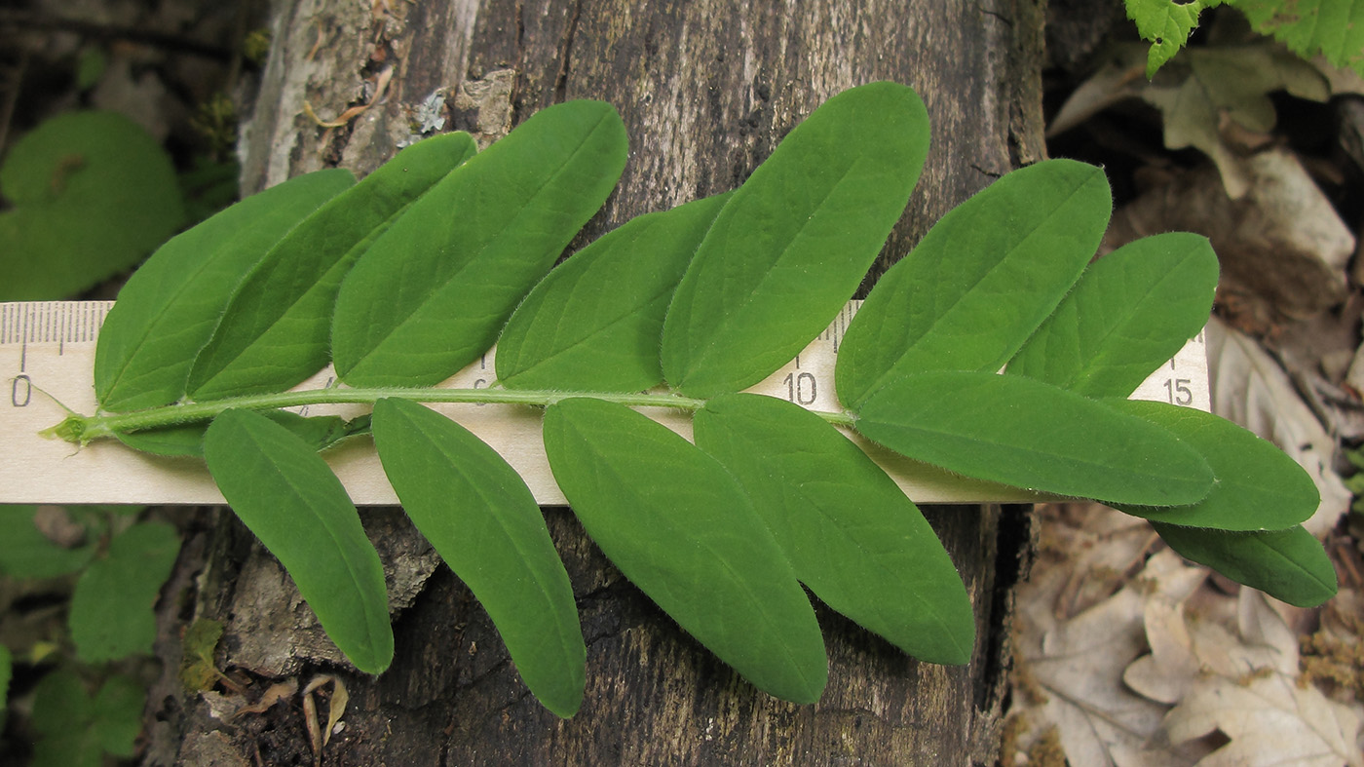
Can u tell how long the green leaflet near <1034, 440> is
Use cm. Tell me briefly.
The longest side of the green leaflet near <1034, 440> is approximately 4.6 cm.
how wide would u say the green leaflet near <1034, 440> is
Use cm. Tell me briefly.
Side to side, the width of the green leaflet near <1034, 440> is about 1.3 cm.
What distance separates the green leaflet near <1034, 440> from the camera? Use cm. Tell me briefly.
The distance between the lens and the green leaflet near <1034, 440> is 12.0 cm.
